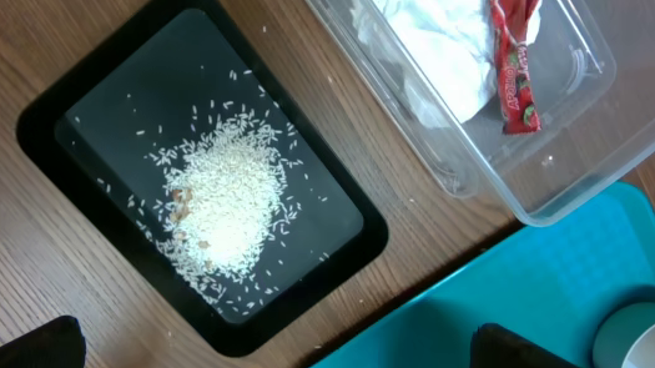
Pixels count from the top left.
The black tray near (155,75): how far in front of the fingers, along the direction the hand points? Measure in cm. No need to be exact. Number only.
28

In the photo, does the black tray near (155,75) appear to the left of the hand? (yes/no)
Yes.

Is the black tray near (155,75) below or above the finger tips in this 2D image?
Above.

